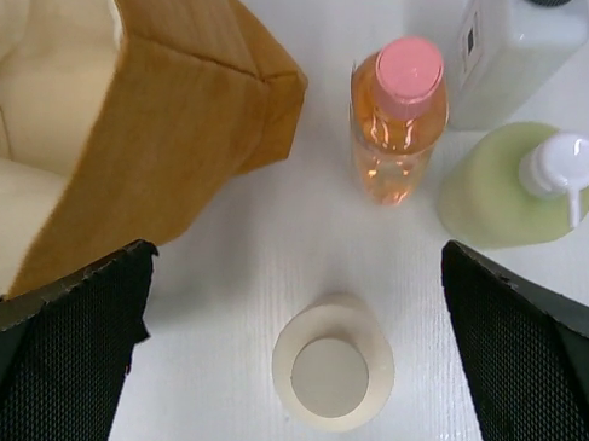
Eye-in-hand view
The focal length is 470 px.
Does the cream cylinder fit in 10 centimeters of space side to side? Yes.
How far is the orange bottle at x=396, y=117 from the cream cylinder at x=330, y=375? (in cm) 13.3 centimeters.
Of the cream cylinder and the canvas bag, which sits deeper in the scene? The cream cylinder.
